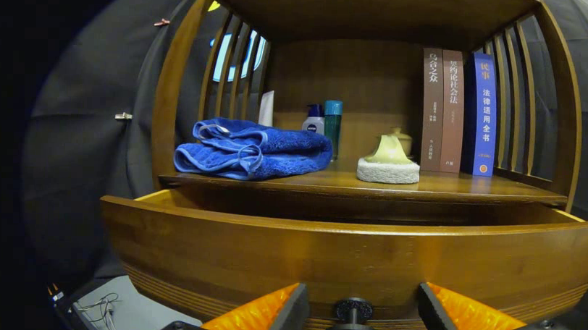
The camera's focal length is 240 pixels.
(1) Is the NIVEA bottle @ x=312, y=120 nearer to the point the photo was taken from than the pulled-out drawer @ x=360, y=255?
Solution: nope
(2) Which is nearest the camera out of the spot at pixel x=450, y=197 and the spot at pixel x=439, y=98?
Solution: the spot at pixel x=450, y=197
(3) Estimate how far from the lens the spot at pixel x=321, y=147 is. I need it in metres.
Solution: 0.348m
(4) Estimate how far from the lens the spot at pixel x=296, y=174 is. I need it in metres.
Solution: 0.291m
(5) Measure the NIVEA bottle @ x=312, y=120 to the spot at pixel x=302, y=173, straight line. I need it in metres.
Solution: 0.250m
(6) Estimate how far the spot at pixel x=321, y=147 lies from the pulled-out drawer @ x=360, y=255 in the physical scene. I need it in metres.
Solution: 0.243m
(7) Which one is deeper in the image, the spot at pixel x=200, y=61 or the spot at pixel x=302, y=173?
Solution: the spot at pixel x=200, y=61
